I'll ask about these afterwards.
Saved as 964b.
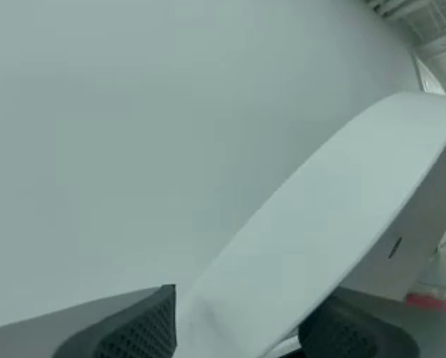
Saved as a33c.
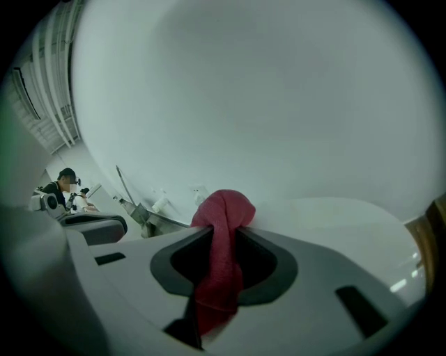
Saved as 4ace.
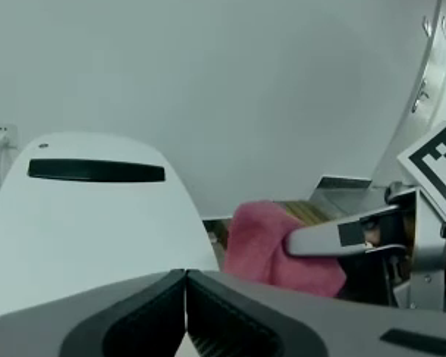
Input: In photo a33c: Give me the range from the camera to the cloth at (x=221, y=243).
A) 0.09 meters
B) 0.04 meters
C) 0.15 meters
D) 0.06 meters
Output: A
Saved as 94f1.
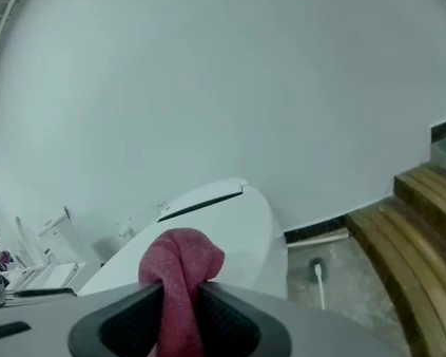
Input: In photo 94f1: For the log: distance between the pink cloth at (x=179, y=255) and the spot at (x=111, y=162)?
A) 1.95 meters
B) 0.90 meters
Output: B
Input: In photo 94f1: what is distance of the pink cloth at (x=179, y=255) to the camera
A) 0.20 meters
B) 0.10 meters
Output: B
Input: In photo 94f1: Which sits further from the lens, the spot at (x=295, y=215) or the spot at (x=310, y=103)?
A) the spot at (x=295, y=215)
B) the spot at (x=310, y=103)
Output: A
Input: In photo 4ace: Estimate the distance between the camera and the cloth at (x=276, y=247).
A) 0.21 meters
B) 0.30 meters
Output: A
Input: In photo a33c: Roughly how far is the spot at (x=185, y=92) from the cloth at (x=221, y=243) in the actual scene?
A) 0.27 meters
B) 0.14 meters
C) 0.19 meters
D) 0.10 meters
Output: A
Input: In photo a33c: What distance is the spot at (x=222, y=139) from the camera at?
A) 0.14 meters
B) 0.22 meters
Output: B
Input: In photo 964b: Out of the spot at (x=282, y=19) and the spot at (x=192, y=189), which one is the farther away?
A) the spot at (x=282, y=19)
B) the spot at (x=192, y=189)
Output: A
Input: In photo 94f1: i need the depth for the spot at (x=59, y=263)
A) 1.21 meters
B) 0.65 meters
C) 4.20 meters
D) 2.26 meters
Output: B
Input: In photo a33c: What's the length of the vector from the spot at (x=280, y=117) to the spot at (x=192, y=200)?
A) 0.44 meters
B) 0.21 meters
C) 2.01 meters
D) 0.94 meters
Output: A
